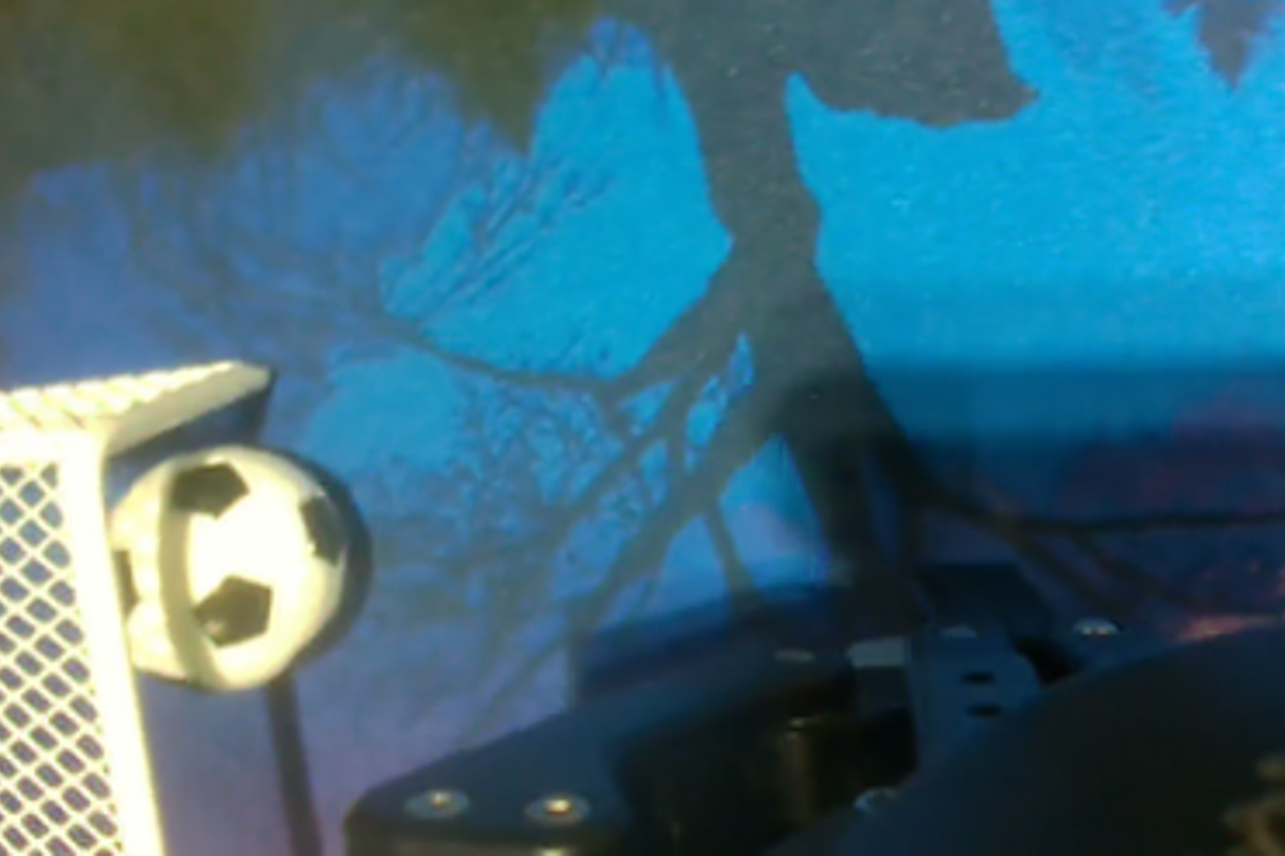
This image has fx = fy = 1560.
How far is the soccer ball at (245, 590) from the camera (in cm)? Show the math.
Physical size ≈ 3.4 cm
Edge pixels: (221, 450), (262, 685)
Size in the image = √((262 − 221)² + (685 − 450)²) = 239 px
Depth = focal length × physical size ÷ size in the image = 1560 × 3.4 ÷ 239 = 22.2 cm
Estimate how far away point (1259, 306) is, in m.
0.228
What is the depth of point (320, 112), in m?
0.245
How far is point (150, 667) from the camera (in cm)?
22.0
